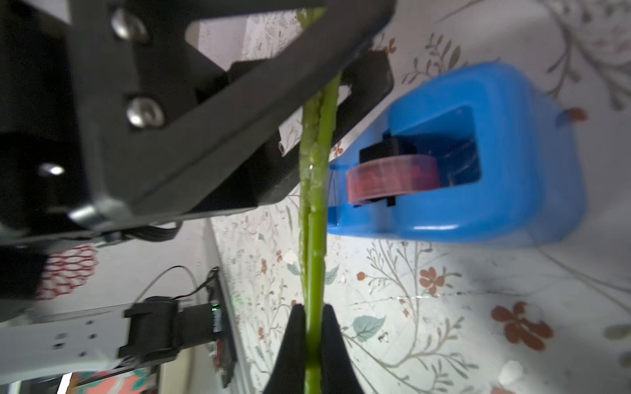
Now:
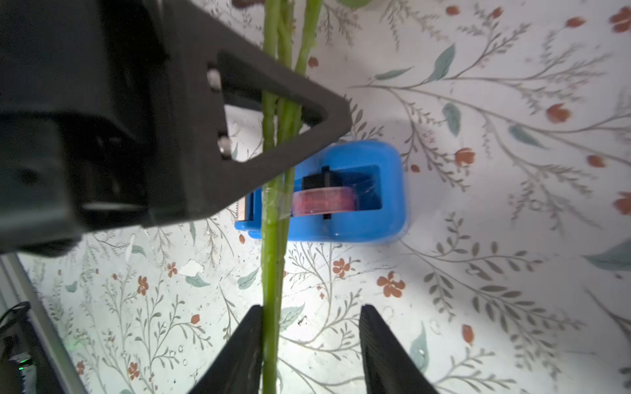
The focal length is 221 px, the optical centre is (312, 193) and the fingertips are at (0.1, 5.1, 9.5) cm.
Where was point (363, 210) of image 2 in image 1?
[447, 187]
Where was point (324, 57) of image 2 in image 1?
out of view
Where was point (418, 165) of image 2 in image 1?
[584, 106]
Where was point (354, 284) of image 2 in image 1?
[451, 308]
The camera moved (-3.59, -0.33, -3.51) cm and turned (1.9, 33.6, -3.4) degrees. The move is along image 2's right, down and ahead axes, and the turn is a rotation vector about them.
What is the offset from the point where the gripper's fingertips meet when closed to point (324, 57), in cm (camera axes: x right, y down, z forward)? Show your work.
Match in image 1: out of view, so can't triangulate
Depth ≈ 19.8 cm
Right of the camera ≈ 1.1 cm
Down from the camera ≈ -11.3 cm
From the fingertips = (right, down, depth) − fingertips = (1.1, -11.3, 19.8) − (0.1, 5.1, 9.5) = (1.0, -16.4, 10.3) cm
Between the fingers? no
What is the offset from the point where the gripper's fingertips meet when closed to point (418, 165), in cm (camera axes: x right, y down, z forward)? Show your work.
Match in image 1: (584, 106)
Lens distortion: small
With the camera's turn undone = (584, 106) rotated by (-1.9, -33.6, 3.4) degrees = (382, 150)
Parallax in x = 382 − 418 = -36 px
Pixels from centre = 382 − 312 = 70 px
Depth = (focal length × move right − pixels from centre × move ahead) ÷ parallax = (221 × (-3.59) − 70 × (-3.51)) ÷ (-36) = (-793.39 − (-245.7)) ÷ (-36) = -547.69 ÷ (-36) = 15.2 cm
Right of the camera = (x − centre x) × depth ÷ focal length = (418 − 312) × 15.2 ÷ 221 = 7.3 cm
Down from the camera = (y − centre y) × depth ÷ focal length = (165 − 193) × 15.2 ÷ 221 = -1.9 cm
From the fingertips = (right, down, depth) − fingertips = (7.3, -1.9, 15.2) − (0.1, 5.1, 9.5) = (7.2, -7.0, 5.7) cm
Between the fingers? no
